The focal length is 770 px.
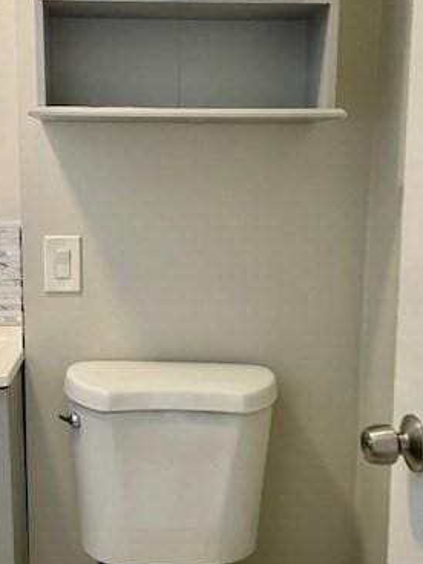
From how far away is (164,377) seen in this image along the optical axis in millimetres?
1614

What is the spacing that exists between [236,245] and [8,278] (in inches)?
22.4

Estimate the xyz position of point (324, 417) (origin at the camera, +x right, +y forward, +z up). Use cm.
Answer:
(27, 184, -32)

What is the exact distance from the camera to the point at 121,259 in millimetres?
1739

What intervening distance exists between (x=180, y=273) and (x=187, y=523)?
548 mm

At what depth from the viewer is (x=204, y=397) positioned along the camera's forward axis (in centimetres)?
156

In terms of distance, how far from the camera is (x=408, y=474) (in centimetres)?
88

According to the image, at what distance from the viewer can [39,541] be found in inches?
71.7

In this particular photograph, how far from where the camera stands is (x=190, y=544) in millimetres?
1604

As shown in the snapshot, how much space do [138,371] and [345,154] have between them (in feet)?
2.19

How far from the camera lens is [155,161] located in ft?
5.60

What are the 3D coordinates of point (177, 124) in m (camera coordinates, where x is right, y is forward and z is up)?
(-0.08, 1.70, 0.35)

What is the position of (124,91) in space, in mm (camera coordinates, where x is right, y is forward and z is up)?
(-193, 1698, 424)

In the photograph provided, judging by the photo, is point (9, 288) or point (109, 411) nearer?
point (109, 411)

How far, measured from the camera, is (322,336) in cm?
181

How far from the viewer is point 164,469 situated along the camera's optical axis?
1580 mm

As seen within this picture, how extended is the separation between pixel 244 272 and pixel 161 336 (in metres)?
0.24

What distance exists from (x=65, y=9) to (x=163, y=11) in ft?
0.67

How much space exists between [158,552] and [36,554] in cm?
40
